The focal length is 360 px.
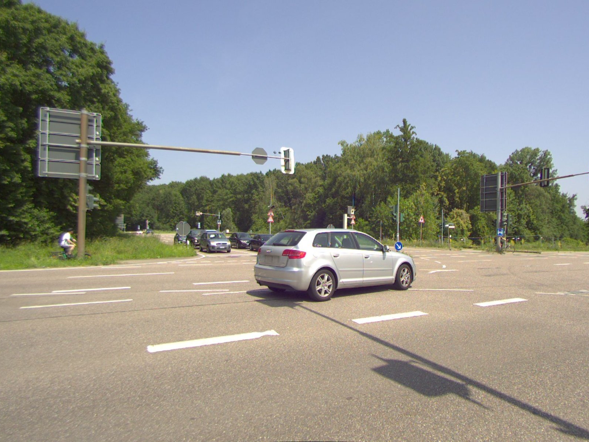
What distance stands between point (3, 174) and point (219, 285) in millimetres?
20054

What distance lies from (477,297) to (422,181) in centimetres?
6043

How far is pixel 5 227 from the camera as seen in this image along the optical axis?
2344 cm

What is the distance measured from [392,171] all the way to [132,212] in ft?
167

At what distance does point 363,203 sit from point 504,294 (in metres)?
65.0

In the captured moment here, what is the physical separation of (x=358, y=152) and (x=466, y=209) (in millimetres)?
24418

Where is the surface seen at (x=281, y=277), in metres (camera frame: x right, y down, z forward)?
(-0.23, 0.99, 6.63)

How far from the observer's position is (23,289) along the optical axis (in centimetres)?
843

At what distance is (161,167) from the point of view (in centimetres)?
5155

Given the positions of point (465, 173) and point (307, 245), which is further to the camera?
point (465, 173)

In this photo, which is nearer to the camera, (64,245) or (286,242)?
(286,242)

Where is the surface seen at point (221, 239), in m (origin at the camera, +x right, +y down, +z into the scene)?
(-5.29, 1.32, 26.71)

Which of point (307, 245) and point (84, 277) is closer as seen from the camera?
point (307, 245)

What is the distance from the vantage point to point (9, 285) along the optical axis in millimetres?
9161

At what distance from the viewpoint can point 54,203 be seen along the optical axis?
27.5 m

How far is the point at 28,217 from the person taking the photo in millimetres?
24097

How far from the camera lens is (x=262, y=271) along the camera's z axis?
21.9 ft

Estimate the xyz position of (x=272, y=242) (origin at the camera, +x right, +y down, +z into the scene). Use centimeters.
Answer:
(-39, 39, 675)

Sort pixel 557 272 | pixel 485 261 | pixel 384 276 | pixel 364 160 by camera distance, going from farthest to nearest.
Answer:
1. pixel 364 160
2. pixel 485 261
3. pixel 557 272
4. pixel 384 276

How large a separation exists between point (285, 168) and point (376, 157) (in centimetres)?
5484

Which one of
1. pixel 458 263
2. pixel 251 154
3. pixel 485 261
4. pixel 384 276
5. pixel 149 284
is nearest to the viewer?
pixel 384 276

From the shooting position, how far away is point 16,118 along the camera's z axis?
2146 cm

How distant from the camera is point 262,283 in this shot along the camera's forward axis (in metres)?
6.61
